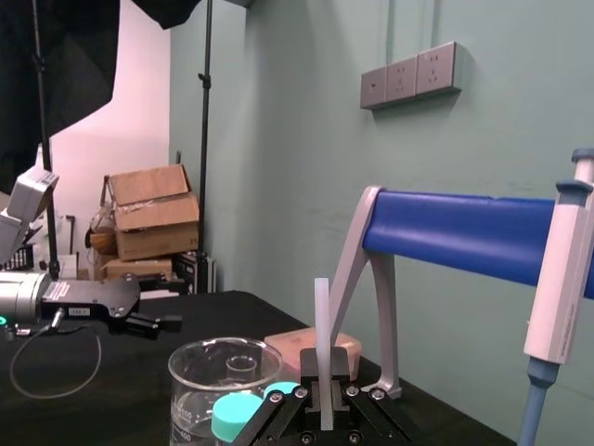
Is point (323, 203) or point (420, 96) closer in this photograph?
point (420, 96)

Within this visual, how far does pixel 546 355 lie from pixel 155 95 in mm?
2801

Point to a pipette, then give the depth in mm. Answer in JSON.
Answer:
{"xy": [555, 288], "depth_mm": 232}

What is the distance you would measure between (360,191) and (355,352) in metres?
0.56

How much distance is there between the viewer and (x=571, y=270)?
9.11 inches

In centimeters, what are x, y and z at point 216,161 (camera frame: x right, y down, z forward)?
(-42.6, -34.3, 185.1)

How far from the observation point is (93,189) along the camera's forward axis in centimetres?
243.7

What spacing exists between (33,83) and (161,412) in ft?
3.89

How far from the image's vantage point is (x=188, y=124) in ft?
7.45

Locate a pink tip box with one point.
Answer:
[288,350]

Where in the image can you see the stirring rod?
[321,325]

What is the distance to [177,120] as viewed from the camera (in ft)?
8.11

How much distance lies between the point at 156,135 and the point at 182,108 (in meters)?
0.37

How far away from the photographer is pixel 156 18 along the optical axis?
3.903 feet

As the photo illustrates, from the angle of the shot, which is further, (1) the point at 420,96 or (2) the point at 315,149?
(2) the point at 315,149

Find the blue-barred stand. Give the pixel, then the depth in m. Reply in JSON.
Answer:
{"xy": [454, 231], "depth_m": 0.331}

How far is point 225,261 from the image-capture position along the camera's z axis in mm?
1791

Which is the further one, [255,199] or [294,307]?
[255,199]

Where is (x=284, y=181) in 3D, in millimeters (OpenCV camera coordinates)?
(-59, -171, 1329)

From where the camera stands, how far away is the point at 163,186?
1.86m

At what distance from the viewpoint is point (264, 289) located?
1471mm
